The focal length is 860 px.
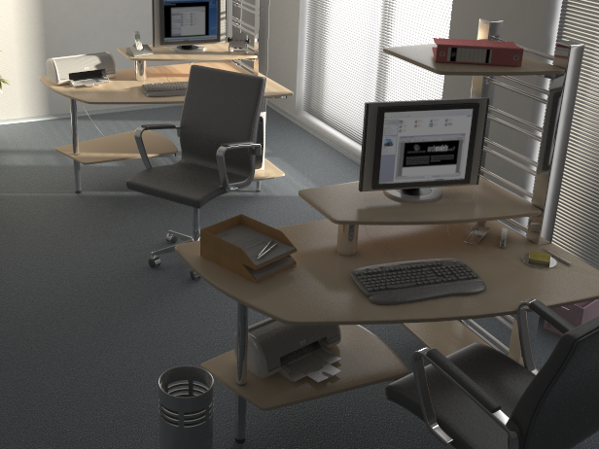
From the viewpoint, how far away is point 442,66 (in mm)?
3304

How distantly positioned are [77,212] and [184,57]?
49.2 inches

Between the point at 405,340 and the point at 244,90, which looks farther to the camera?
the point at 244,90

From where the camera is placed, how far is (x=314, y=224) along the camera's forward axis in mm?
3722

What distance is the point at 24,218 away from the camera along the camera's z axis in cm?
537

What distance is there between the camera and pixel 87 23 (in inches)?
277

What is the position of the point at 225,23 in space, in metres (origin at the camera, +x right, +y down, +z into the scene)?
(-0.51, -1.39, 5.87)

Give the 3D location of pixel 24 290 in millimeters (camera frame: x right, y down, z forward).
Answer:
(-1471, 353, 4548)

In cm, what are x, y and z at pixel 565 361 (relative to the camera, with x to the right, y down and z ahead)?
(72, 37, 242)

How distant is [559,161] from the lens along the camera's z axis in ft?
11.5

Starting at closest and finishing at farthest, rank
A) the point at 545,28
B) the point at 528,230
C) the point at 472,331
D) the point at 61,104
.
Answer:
the point at 528,230
the point at 472,331
the point at 545,28
the point at 61,104

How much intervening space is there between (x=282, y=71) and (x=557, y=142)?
431 centimetres

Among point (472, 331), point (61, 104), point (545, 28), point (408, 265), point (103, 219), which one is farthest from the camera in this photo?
point (61, 104)

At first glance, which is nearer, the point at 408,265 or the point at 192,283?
the point at 408,265

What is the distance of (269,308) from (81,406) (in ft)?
3.73

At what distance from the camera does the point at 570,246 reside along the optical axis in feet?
15.8

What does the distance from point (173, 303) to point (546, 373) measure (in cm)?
243

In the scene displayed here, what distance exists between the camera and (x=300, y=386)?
3422mm

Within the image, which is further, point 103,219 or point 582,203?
point 103,219

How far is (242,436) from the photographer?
3509 millimetres

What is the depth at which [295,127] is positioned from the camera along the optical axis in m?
7.24

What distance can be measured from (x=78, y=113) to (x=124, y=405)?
417 cm

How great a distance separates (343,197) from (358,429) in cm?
96
